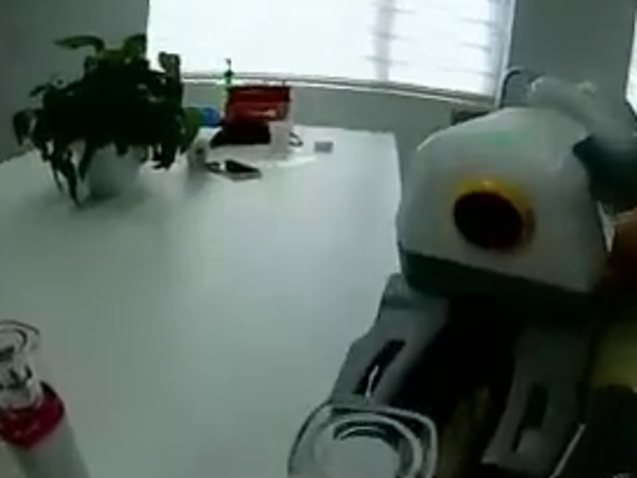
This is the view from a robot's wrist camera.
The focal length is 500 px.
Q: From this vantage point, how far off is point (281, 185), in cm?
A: 109.8 cm.
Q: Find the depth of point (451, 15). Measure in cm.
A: 217.0 cm.
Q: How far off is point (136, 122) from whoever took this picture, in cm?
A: 88.3 cm.
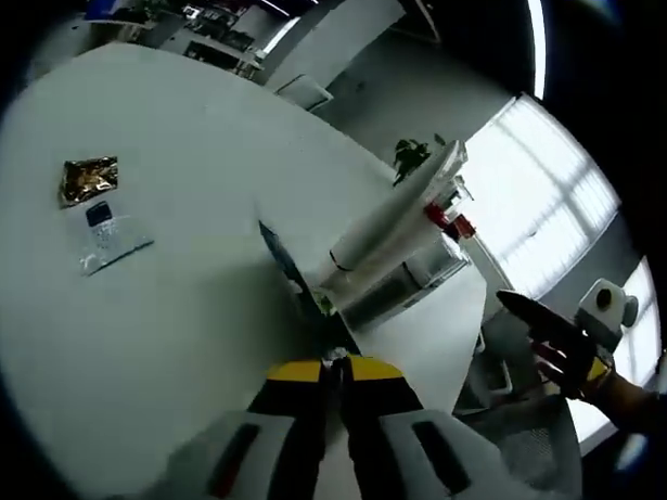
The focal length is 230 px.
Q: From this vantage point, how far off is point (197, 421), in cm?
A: 8.2 cm.
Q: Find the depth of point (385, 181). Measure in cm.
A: 93.8 cm.
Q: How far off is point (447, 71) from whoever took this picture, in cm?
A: 202.7 cm.
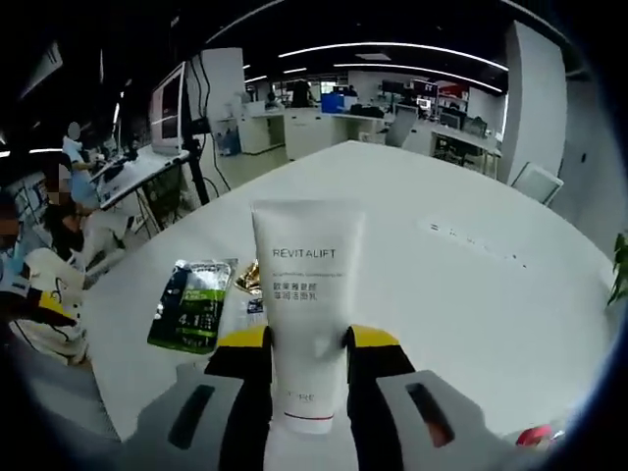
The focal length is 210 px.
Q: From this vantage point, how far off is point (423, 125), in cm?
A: 187.8 cm.
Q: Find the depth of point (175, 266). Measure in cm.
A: 30.0 cm.
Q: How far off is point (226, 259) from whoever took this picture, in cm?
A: 31.6 cm.
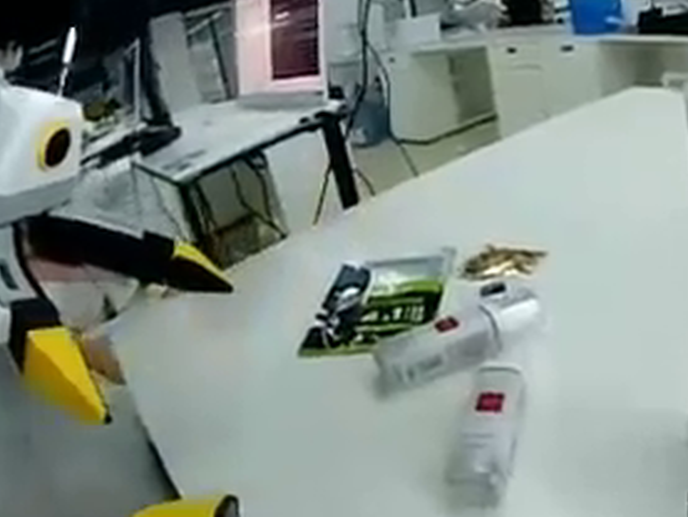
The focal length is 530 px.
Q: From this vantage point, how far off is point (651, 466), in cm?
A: 22.2 cm.
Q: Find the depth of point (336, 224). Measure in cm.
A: 67.8 cm.
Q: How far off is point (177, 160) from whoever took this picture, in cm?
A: 73.1 cm.
